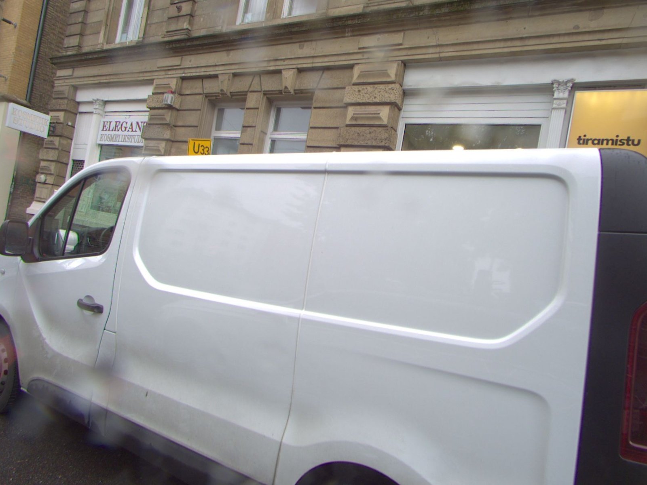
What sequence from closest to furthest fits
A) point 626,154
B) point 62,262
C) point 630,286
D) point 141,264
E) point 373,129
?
point 630,286, point 626,154, point 373,129, point 141,264, point 62,262

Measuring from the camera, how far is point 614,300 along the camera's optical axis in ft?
3.55

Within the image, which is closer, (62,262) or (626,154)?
(626,154)

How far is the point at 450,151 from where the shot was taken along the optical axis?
51.9 inches

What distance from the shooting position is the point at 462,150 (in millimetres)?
1307

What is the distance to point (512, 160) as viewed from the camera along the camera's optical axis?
1189 mm

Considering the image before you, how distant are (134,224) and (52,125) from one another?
1177 centimetres

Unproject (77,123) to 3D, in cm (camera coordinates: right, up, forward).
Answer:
(-695, 325, 1159)

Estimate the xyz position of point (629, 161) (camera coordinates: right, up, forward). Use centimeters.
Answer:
(92, 23, 119)

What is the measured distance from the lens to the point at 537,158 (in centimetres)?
117

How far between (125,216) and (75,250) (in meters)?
0.77

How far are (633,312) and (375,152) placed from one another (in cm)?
92

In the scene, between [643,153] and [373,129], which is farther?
[373,129]

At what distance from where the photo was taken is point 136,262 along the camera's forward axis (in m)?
2.23

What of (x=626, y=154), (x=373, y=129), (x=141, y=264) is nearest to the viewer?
(x=626, y=154)

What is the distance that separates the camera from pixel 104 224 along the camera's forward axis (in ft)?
7.63

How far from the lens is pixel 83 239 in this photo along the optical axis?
2.52 metres

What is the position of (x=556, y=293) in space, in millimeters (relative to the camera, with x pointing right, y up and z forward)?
(632, -133, 1065)

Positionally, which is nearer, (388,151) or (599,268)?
(599,268)

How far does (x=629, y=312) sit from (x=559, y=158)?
468mm

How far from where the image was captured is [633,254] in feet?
3.74

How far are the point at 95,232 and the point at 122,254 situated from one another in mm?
491

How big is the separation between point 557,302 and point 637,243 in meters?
0.27
